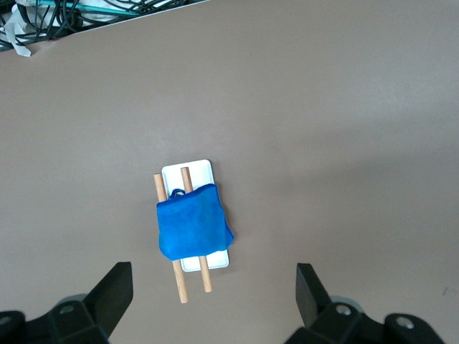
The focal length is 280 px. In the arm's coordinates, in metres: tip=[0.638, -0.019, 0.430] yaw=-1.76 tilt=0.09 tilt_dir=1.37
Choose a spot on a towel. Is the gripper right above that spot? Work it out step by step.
Towel: at (191, 228)
Going straight down, the gripper lands at: (245, 186)
Offset right in the picture ≈ -0.089 m
Offset up in the picture ≈ -0.058 m
Picture right, in the arm's axes = (cos(yaw), sin(yaw)) = (cos(-1.76), sin(-1.76)) = (-0.188, -0.982)
Picture up, in the arm's axes = (-sin(yaw), cos(yaw)) = (0.982, -0.188)
Move = offset right × picture right + offset up × picture up = -0.089 × (-0.188, -0.982) + (-0.058) × (0.982, -0.188) = (-0.040, 0.098) m
New position = tip + move = (0.638, -0.019) + (-0.040, 0.098) = (0.598, 0.079) m
Length of the move = √((-0.040)² + 0.098²) = 0.106 m
Lined up (within 0.02 m)? 0.106 ≥ 0.02, so no
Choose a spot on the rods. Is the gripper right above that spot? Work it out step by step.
Rods: at (180, 287)
Going straight down, the gripper lands at: (245, 186)
Offset right in the picture ≈ -0.114 m
Offset up in the picture ≈ -0.164 m
Picture right, in the arm's axes = (cos(yaw), sin(yaw)) = (cos(-1.76), sin(-1.76)) = (-0.188, -0.982)
Picture up, in the arm's axes = (-sin(yaw), cos(yaw)) = (0.982, -0.188)
Move = offset right × picture right + offset up × picture up = -0.114 × (-0.188, -0.982) + (-0.164) × (0.982, -0.188) = (-0.140, 0.143) m
New position = tip + move = (0.638, -0.019) + (-0.140, 0.143) = (0.498, 0.124) m
Length of the move = √((-0.140)² + 0.143²) = 0.200 m
Lined up (within 0.02 m)? 0.200 ≥ 0.02, so no
